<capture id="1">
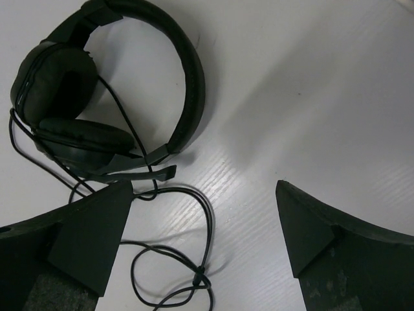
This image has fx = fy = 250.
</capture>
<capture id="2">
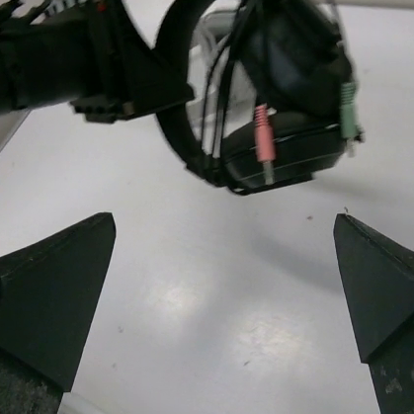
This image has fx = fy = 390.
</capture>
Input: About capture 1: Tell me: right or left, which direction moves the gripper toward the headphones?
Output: left
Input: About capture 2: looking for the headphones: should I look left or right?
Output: right
